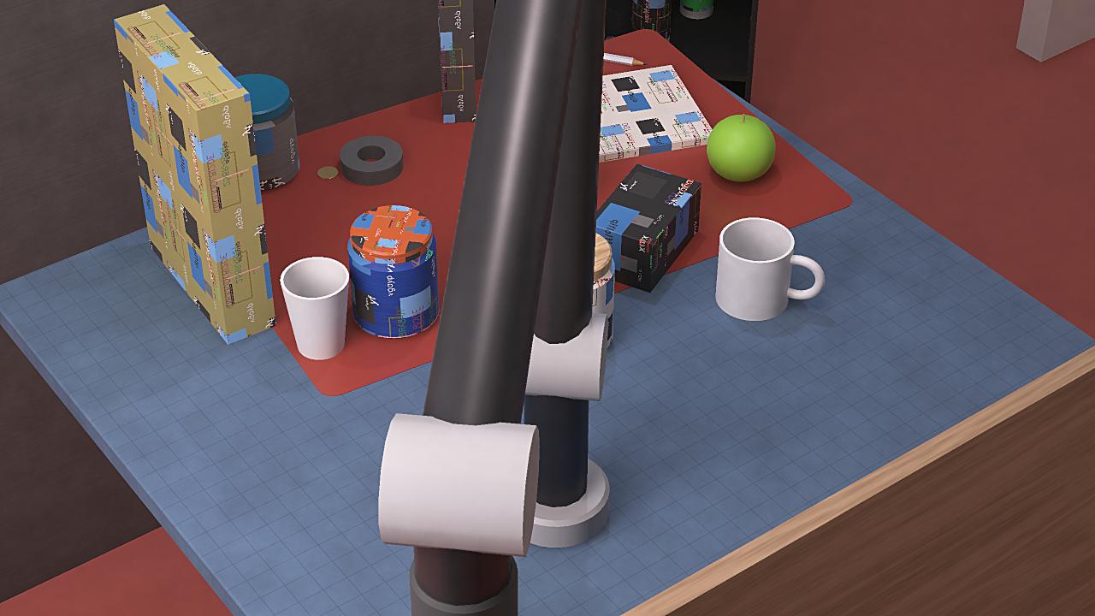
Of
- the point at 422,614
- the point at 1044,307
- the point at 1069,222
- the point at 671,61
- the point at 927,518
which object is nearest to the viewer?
the point at 422,614

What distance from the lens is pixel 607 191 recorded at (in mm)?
2181

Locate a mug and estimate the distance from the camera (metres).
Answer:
(760, 269), 1.964 metres

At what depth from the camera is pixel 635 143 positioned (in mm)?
2234

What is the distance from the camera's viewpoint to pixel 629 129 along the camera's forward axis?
2.256 m

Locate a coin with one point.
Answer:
(328, 173)

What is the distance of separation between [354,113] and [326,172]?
0.509m

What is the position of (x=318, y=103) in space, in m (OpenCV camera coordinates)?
(-0.313, -0.279, 2.651)

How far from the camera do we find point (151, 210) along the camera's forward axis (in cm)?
204.2

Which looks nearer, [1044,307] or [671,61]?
[1044,307]

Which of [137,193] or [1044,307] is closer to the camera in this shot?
[1044,307]

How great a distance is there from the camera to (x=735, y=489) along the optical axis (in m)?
1.817

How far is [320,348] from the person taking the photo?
194.5 cm

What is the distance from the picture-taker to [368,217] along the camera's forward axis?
1.955 metres

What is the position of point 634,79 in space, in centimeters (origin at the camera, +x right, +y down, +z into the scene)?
(10.5, -27.6, 233.9)

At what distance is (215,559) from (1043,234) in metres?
2.113

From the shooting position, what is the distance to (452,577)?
1.116 m

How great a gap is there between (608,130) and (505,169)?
106.7 centimetres

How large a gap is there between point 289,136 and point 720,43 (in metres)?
1.492
